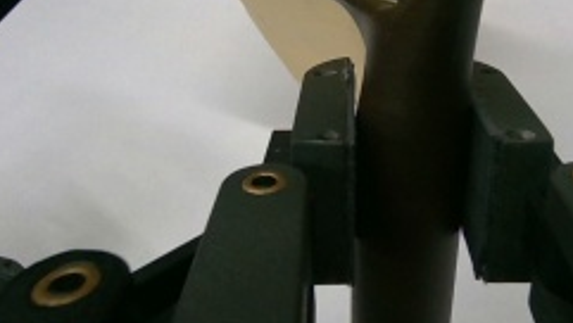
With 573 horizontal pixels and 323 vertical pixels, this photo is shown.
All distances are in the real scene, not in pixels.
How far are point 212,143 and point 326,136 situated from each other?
234 millimetres

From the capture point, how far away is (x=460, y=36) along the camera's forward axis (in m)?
0.080

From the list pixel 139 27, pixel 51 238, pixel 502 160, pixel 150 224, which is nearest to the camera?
pixel 502 160

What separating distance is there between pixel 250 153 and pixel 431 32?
219mm

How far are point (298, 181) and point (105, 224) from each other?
0.849 ft

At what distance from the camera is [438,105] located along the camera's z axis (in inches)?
3.27

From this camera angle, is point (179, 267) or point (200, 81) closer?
point (179, 267)

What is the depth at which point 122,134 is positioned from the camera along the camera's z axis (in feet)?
1.150

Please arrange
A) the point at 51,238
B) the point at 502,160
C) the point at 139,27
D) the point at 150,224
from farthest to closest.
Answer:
the point at 139,27, the point at 51,238, the point at 150,224, the point at 502,160

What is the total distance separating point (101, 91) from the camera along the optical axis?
15.21 inches

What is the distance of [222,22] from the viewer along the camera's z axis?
1.212ft

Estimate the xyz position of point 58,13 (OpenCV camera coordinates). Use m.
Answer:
(-0.198, -0.131, 0.476)

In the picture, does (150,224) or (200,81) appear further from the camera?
(200,81)

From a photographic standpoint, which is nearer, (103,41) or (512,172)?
(512,172)

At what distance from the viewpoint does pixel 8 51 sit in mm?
475

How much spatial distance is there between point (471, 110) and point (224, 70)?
0.886 ft

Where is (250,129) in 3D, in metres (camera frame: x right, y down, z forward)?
(-0.019, -0.019, 0.303)

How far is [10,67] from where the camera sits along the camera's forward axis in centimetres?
45.8

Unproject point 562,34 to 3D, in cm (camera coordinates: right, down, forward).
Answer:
(14.0, -6.4, 24.2)

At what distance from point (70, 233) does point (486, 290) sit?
9.26 inches

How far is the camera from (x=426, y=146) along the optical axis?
85mm

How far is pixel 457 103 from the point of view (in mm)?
84
